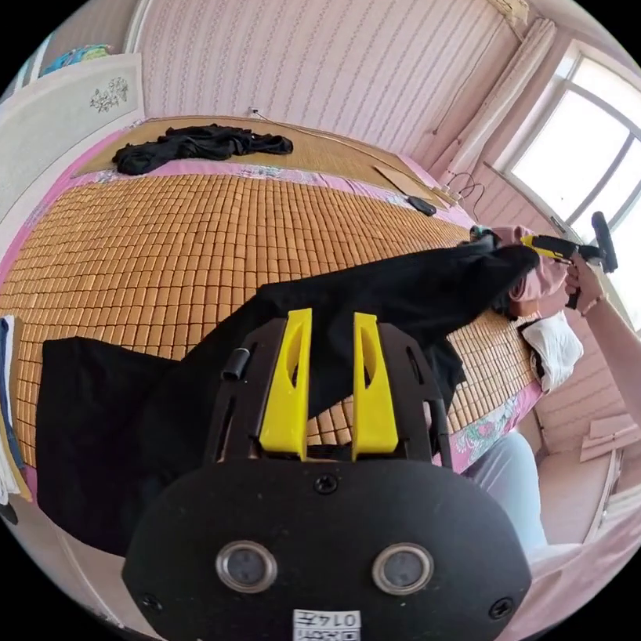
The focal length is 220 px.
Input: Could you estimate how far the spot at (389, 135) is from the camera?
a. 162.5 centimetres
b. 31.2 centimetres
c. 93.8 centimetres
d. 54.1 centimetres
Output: a
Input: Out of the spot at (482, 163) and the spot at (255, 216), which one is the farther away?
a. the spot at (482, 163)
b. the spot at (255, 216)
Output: a
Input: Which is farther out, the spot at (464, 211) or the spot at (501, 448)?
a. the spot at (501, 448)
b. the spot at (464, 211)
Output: b
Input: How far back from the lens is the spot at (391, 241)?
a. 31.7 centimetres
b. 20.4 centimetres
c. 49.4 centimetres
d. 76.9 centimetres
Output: d
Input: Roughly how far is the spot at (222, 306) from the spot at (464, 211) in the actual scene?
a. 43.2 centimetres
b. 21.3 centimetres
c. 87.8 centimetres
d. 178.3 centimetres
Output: d
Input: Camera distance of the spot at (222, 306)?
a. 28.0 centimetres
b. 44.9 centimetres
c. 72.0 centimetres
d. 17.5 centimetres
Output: b
